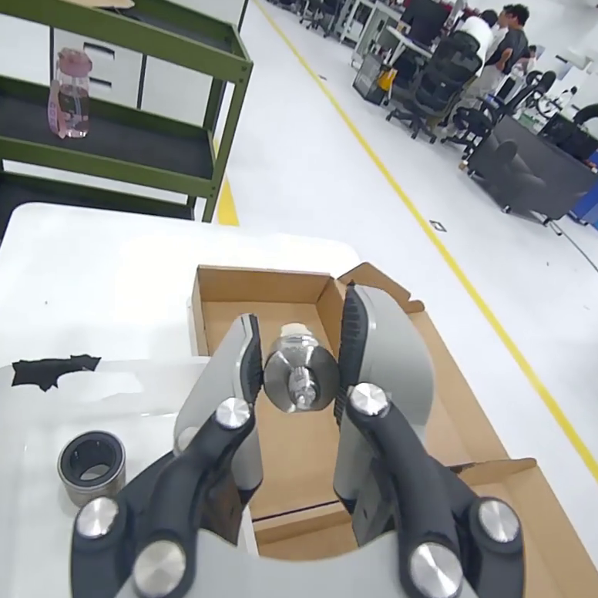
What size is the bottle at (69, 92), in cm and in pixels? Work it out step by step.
Actual size: about 21.8 cm
Edges: (67, 137), (72, 48)
Size in pixels = sqrt((72 - 67)^2 + (137 - 48)^2) = 89 px
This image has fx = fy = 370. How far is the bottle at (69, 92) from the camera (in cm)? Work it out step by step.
Distance = focal length * actual size / size in pixels = 370 * 21.8 / 89 = 90.6 cm
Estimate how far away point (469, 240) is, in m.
2.382
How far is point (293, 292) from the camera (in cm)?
58.0
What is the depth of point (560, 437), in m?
1.467
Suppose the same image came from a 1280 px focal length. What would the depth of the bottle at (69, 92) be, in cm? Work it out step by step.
Distance = focal length * actual size / size in pixels = 1280 * 21.8 / 89 = 313.5 cm
